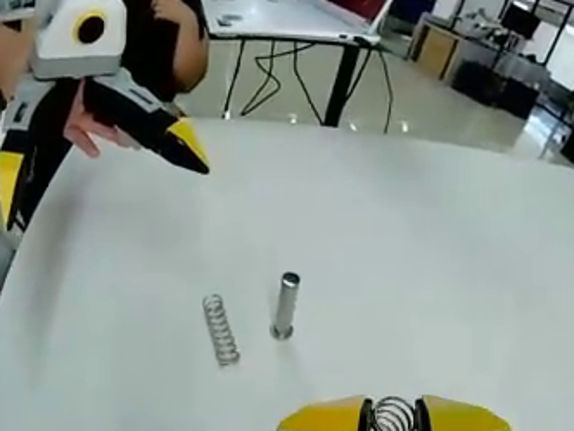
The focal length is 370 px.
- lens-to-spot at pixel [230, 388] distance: 0.225 m
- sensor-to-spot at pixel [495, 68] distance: 3.992 m
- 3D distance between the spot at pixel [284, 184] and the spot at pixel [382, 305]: 0.204 m
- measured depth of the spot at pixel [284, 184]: 0.452 m
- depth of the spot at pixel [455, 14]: 4.612 m
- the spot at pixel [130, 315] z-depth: 0.259 m
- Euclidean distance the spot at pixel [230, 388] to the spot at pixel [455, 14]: 5.982 m
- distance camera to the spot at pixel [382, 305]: 0.311 m
